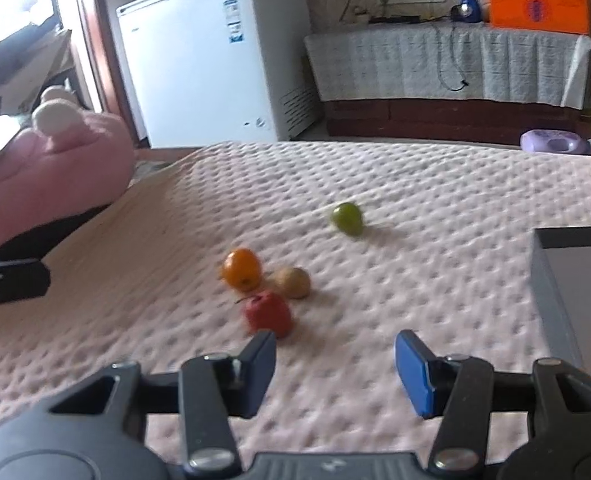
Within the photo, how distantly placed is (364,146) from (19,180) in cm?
42.9

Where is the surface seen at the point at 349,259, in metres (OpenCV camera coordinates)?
(0.043, 0.016, 0.329)

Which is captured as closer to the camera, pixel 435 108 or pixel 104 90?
pixel 435 108

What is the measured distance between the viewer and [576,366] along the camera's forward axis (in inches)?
5.85

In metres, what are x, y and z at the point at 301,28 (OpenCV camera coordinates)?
(0.013, -1.055, 1.898)

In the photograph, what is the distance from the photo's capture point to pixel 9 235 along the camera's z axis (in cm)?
38.1

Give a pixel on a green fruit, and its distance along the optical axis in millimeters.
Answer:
(347, 219), 352 millimeters

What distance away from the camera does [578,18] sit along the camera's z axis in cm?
113.5

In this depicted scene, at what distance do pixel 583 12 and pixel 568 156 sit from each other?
1258 mm

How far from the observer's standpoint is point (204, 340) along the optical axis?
0.278 m

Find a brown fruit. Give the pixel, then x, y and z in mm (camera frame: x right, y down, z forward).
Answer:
[291,281], at (-3, 29, 292)

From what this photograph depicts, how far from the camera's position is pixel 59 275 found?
0.388m

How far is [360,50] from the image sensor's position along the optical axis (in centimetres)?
166.0

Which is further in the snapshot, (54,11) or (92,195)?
(54,11)

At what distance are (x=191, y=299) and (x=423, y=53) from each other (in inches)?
62.03

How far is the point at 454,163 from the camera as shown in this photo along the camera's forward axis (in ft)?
1.438

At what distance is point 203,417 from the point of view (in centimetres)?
6.9

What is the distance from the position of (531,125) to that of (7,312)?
176.9 centimetres

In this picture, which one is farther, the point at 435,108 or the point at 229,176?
the point at 435,108

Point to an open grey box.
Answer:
[554, 279]

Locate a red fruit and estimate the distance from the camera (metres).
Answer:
[267, 313], 0.261 metres

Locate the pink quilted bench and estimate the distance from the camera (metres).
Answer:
(385, 184), 0.427 metres
